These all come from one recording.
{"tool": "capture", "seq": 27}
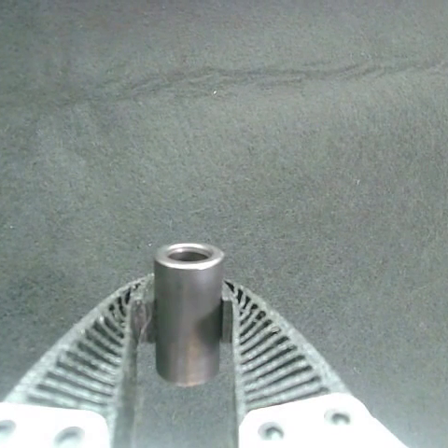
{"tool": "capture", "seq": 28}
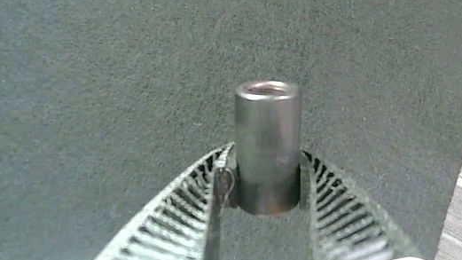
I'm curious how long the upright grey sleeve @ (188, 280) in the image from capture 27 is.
From one end to the other, the upright grey sleeve @ (188, 280) in the image from capture 27 is roughly 0.040 metres.

